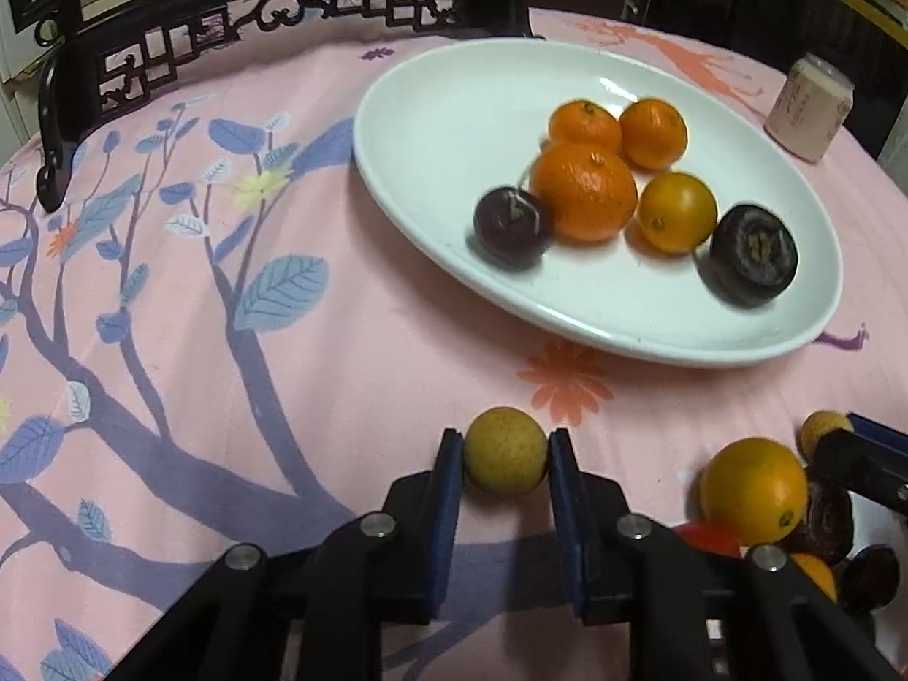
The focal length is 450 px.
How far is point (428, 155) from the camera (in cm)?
20.2
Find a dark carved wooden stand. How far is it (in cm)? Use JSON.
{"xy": [210, 37], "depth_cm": 22.0}
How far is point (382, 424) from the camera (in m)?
0.134
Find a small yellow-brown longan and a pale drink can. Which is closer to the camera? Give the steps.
Small yellow-brown longan: at (505, 459), depth ≈ 11.1 cm
Pale drink can: at (809, 107), depth ≈ 28.3 cm
Depths: 11.1 < 28.3
Answer: small yellow-brown longan
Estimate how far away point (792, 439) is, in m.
0.154
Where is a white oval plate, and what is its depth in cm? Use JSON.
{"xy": [429, 104], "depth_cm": 22.0}
